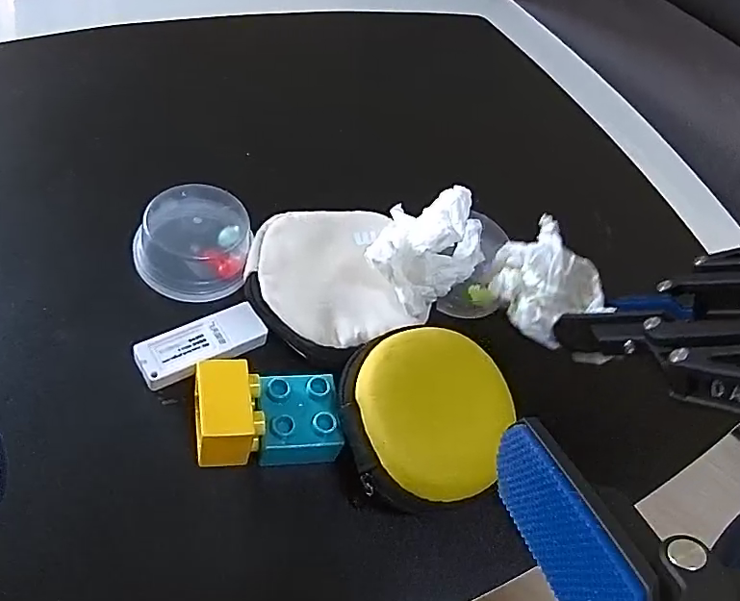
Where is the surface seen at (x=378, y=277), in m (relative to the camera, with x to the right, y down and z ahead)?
(0.004, -0.011, 0.274)

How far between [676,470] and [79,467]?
11.22 inches

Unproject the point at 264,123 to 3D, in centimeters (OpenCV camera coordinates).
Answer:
(-6.5, -11.2, 35.7)

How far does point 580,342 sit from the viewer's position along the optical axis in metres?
0.246

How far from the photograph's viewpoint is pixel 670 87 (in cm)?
61.7

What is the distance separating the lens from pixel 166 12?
0.424 metres

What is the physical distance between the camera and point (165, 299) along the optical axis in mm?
260

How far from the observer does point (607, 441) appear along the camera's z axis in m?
0.276

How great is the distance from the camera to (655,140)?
1.608 ft

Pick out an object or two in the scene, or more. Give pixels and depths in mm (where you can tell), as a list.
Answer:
- white stick (203, 344)
- yellow round case (439, 412): 223 mm
- cream pouch (323, 277): 267 mm

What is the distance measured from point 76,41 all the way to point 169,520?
1.172ft

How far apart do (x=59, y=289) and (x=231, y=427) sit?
117 mm

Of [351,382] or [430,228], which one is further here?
[430,228]

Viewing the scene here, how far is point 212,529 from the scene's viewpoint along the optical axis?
8.06 inches

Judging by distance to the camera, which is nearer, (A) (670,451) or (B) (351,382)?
(B) (351,382)

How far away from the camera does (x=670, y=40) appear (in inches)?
29.54

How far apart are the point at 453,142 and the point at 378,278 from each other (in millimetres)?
163

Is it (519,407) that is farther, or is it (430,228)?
(519,407)
